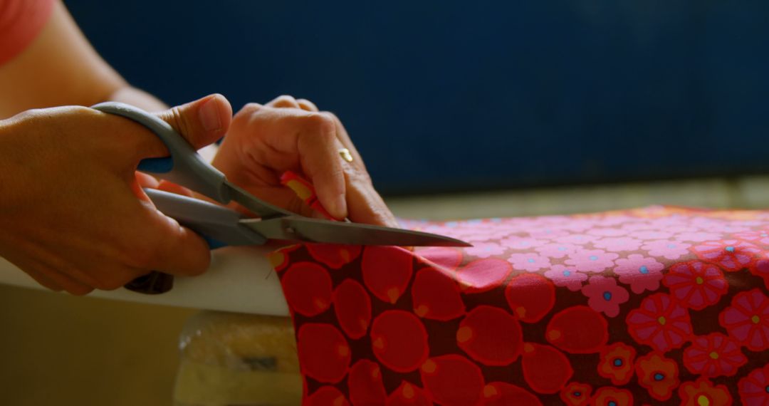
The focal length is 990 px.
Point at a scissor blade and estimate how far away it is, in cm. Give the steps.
Position in the image: (344, 232)
Edges: (240, 221), (468, 243)
Span in pixels = √((468 − 240)² + (243 − 221)²) = 229 px
True span ≈ 12.7 cm
Distance from the camera = focal length × true span ÷ span in pixels = 990 × 12.7 ÷ 229 = 54.9 cm
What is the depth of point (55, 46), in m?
0.745
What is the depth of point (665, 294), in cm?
51.5
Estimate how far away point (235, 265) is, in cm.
59.0
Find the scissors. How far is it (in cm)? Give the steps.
Position in the image: (236, 221)
Edges: (92, 107), (463, 246)
Span in pixels = √((463 − 92)² + (246 − 107)²) = 396 px
True span ≈ 22.1 cm
Distance from the camera = focal length × true span ÷ span in pixels = 990 × 22.1 ÷ 396 = 55.2 cm
